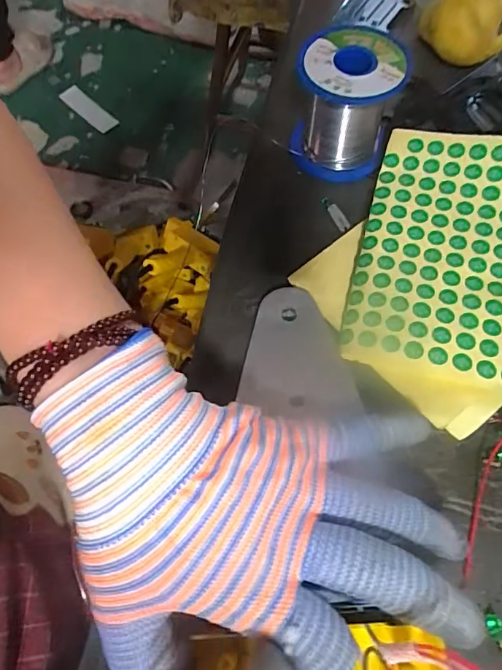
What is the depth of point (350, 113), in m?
0.265
